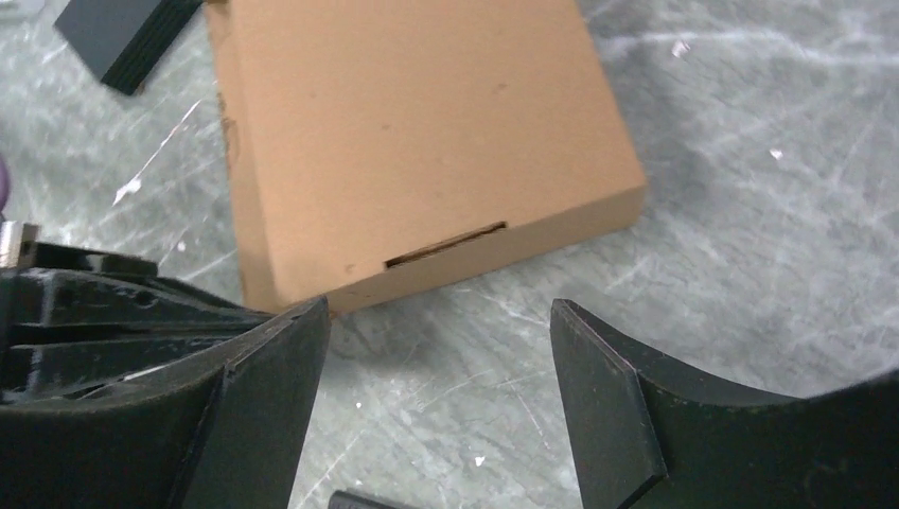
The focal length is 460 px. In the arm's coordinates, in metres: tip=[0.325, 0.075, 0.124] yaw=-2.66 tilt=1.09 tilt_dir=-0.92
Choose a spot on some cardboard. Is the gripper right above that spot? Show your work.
Cardboard: at (432, 158)
Where the gripper would land: (513, 324)
Error right in the image ≈ -0.024 m
Error up in the image ≈ 0.076 m
Image right, in the arm's axes = (cos(yaw), sin(yaw)) = (cos(-2.66), sin(-2.66)) = (-0.886, -0.463)
Image up, in the arm's axes = (-sin(yaw), cos(yaw)) = (0.463, -0.886)
Move = error right · image right + error up · image up = -0.024 · (-0.886, -0.463) + 0.076 · (0.463, -0.886) = (0.056, -0.056) m
New position = tip + move = (0.325, 0.075) + (0.056, -0.056) = (0.381, 0.019) m
Distance to move = √(0.056² + (-0.056)²) = 0.079 m
Lined up (within 0.02 m)? 0.079 ≥ 0.02, so no
